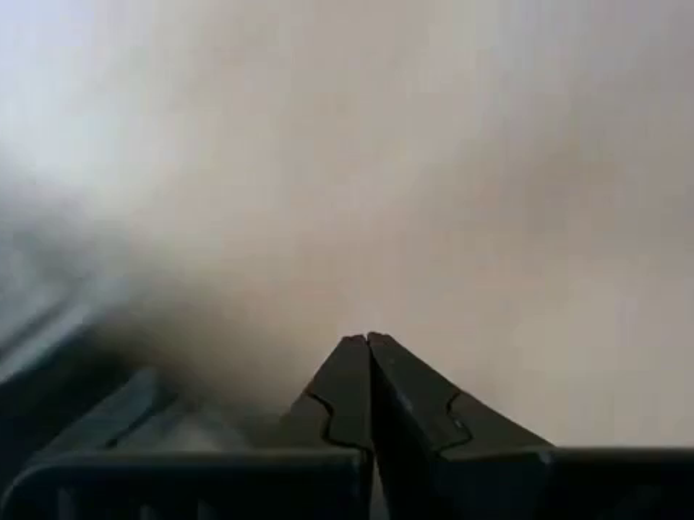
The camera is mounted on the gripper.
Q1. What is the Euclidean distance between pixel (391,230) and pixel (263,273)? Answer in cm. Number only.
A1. 7.3

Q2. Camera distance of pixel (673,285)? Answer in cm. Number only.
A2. 13.5

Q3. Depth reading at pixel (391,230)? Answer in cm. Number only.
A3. 18.0

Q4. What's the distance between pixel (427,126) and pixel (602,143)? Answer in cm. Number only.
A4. 5.3

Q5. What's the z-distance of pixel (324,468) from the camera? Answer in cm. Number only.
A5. 3.4

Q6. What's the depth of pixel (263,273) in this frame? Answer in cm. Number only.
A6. 22.3

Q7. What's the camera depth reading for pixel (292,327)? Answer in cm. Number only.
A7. 22.2

